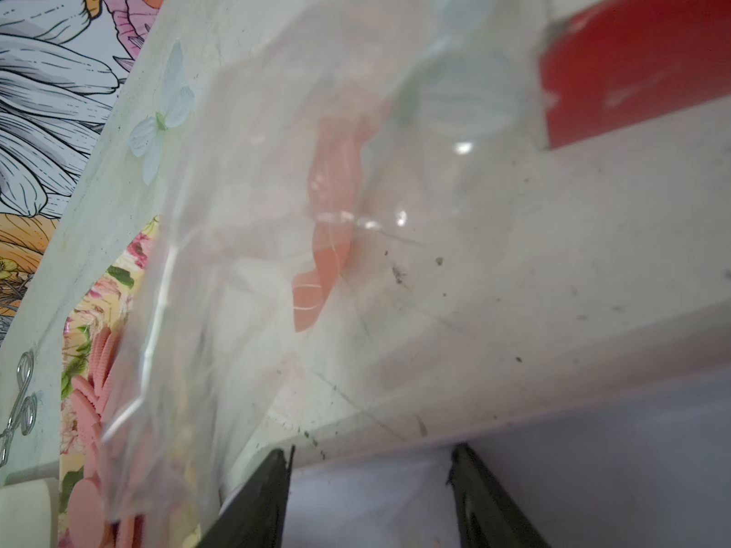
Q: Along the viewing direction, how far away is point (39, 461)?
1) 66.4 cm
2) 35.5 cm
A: 2
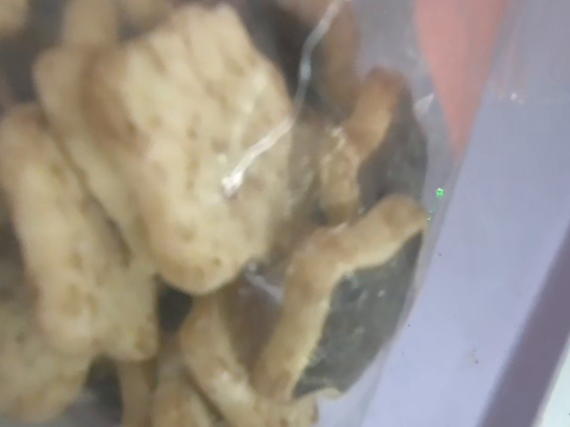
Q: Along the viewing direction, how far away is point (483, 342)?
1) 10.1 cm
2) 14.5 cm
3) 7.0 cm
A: 2
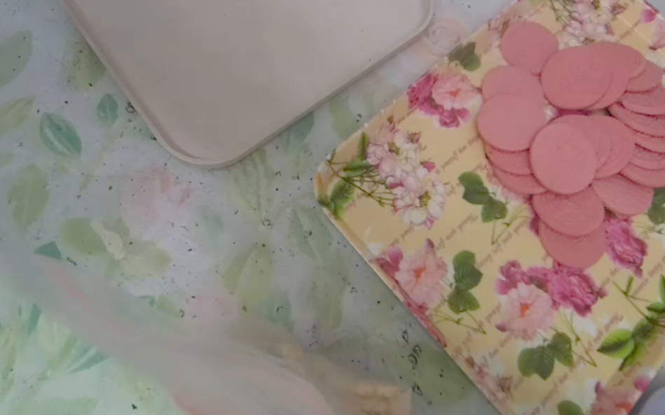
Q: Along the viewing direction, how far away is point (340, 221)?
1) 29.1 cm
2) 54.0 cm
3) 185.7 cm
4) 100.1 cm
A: 1
